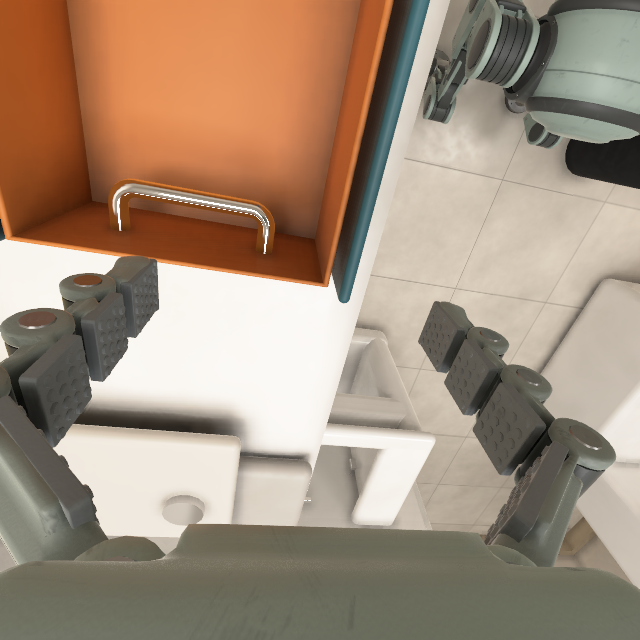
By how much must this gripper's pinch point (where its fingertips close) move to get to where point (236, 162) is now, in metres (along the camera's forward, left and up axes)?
(0.123, 0.058, 0.118)

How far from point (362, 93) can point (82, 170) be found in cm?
21.6

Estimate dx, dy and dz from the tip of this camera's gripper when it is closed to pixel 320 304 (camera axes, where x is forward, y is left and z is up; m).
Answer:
(0.209, -0.009, 0.009)

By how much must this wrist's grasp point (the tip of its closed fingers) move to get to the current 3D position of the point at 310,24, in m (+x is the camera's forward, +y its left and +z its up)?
(0.083, -0.002, 0.193)

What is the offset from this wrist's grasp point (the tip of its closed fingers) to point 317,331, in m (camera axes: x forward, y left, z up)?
(0.226, -0.006, -0.020)

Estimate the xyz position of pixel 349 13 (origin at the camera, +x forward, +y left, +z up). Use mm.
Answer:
(231, -20, 206)

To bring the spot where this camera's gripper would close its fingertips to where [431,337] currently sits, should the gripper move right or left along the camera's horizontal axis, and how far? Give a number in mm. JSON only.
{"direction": "right", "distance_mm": 58}

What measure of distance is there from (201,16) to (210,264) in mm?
165

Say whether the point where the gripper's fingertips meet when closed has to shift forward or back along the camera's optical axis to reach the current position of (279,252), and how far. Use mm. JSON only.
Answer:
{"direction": "forward", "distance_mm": 112}

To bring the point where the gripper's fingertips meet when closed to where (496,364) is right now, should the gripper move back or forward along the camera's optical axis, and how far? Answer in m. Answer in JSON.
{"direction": "back", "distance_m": 0.034}

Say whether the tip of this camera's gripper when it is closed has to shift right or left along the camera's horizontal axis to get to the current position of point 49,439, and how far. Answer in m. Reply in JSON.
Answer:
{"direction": "left", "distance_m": 0.056}

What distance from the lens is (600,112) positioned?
1.771ft

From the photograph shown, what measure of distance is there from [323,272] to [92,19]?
8.73 inches

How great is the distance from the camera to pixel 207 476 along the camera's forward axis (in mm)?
409

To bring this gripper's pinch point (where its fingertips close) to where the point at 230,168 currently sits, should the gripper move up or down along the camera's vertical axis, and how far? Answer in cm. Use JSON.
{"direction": "up", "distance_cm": 11.4}

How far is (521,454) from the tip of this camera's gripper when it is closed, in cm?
9.5

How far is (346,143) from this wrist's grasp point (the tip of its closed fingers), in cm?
12.0

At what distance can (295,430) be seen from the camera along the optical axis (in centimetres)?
45.2

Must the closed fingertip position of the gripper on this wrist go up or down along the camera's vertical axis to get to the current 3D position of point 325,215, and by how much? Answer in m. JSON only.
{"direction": "up", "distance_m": 0.072}

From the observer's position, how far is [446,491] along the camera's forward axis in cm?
203.0
